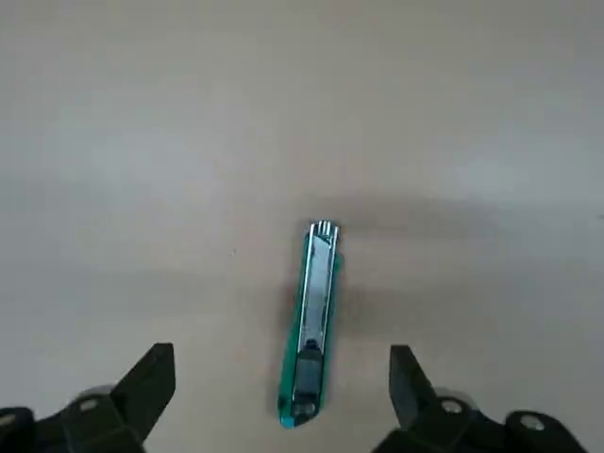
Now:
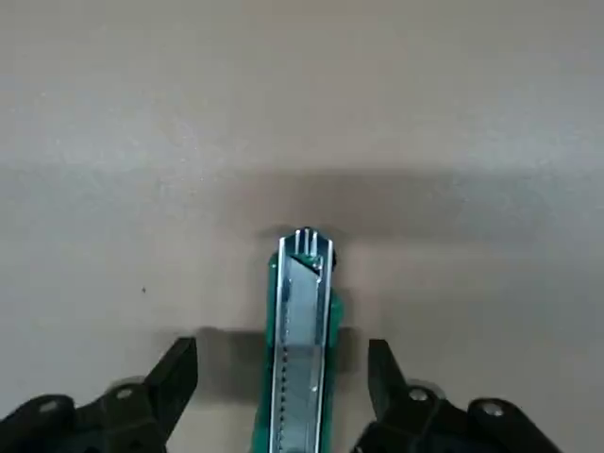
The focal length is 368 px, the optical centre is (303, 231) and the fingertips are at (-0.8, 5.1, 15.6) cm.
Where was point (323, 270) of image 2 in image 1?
[333, 241]
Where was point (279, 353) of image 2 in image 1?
[306, 295]
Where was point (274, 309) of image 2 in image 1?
[305, 266]
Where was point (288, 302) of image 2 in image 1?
[312, 262]
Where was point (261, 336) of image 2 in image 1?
[295, 285]
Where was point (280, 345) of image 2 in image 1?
[307, 290]
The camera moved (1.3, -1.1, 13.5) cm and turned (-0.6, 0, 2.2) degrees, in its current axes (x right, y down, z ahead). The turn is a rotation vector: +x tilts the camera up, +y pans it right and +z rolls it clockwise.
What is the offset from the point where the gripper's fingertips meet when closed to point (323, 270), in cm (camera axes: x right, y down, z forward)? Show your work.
Same point in image 1: (333, 241)
Lens distortion: small
Corrected for the turn = (333, 241) rotated by (0.6, 0, -2.2) degrees = (333, 236)
Disparity in y = 236 - 270 = -34 px
Pixels from centre = 236 - 231 = 5 px
Depth = (focal length · move down - pixels from centre · move ahead) / disparity = (368 · (-1.1) - 5 · 13.5) / (-34) = (-404.8 - 67.5) / (-34) = -472.3 / (-34) = 13.9 cm
Right of the camera = (x - centre x) · depth / focal length = (323 - 303) · 13.9 / 368 = 0.8 cm
Down from the camera = (y - centre y) · depth / focal length = (270 - 231) · 13.9 / 368 = 1.5 cm
From the fingertips = (right, down, depth) - fingertips = (0.8, 1.5, 13.9) - (-0.8, 5.1, 15.6) = (1.6, -3.6, -1.7) cm
Between the fingers? no
